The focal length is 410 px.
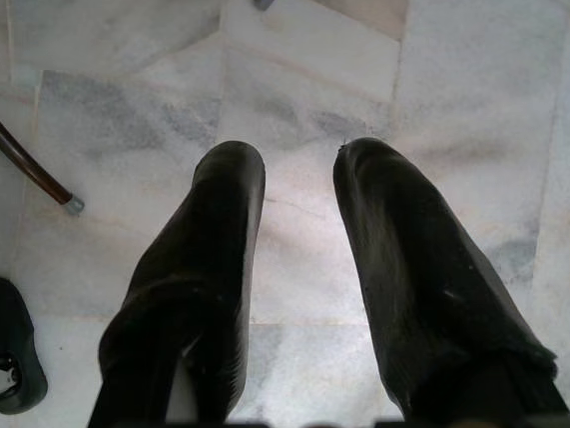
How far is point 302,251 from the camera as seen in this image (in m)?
0.687

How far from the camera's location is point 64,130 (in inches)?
24.40

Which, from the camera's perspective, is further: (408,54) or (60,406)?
(408,54)

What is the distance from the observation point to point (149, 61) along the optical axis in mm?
638

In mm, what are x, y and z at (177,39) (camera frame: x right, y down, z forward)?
(-172, -278, 644)

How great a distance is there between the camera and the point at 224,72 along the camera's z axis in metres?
0.652

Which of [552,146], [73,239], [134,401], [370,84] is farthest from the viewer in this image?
[552,146]

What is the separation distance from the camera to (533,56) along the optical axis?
2.448 feet

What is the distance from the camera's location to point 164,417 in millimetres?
72

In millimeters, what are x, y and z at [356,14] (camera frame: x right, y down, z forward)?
(123, -340, 683)

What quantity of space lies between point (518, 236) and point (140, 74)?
2.414 ft

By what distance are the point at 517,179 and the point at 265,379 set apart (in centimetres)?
59.2

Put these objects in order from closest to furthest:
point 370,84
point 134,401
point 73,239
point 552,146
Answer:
point 134,401
point 73,239
point 370,84
point 552,146

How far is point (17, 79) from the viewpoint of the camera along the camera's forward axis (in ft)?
2.017

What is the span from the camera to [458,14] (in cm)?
71.6

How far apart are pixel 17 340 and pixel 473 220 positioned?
0.769 metres

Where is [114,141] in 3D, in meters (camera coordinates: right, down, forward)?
(-0.264, -0.112, 0.629)

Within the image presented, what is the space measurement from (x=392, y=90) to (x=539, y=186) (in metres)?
0.352

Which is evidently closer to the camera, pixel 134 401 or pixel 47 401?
pixel 134 401

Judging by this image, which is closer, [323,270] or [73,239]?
[73,239]

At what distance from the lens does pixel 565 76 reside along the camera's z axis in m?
0.758

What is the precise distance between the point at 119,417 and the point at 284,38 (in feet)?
2.220

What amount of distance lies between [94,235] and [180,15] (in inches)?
14.60
